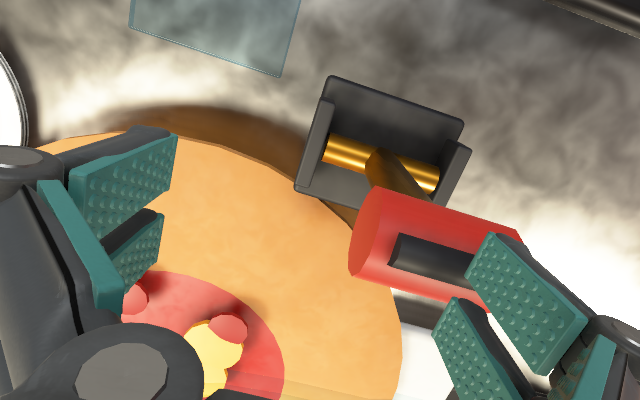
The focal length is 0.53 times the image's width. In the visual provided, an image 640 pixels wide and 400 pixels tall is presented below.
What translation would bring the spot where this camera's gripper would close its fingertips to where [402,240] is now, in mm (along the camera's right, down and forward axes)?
(34, 0, 13)

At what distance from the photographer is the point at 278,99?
425 millimetres

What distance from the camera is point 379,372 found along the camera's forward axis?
19.20 inches

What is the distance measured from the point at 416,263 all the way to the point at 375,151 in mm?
180

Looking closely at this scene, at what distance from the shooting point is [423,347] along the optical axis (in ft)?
1.63

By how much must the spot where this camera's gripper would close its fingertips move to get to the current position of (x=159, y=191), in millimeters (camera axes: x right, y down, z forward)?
(-52, -20, -16)

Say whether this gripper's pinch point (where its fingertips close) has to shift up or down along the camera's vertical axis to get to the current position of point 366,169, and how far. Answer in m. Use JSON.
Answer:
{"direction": "up", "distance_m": 0.043}

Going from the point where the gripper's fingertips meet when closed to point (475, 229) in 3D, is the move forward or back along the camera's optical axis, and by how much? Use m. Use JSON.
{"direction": "forward", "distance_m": 0.028}

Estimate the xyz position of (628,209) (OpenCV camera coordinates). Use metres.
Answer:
(0.426, 0.013, 0.476)

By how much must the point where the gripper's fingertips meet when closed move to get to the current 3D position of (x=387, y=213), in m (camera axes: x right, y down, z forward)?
(0.029, -0.011, 0.020)

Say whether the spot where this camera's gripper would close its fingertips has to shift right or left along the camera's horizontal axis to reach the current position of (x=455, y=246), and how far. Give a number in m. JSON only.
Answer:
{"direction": "right", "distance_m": 0.059}

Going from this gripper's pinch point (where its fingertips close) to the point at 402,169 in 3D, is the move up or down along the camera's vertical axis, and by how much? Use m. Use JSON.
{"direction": "up", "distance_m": 0.039}

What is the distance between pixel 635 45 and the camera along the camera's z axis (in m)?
0.40

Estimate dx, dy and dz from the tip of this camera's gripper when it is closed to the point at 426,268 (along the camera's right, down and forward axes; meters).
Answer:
(0.044, 0.011, 0.013)

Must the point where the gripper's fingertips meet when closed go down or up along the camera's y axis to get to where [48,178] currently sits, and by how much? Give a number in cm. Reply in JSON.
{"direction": "up", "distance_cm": 2.1}

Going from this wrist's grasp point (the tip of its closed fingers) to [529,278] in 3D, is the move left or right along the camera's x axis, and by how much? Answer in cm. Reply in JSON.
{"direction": "right", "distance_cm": 6.1}

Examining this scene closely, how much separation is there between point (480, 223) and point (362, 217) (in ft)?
0.18

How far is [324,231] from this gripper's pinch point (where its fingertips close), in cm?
28.2

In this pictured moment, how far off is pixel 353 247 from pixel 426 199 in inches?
2.11

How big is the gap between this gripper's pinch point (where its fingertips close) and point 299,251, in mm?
291
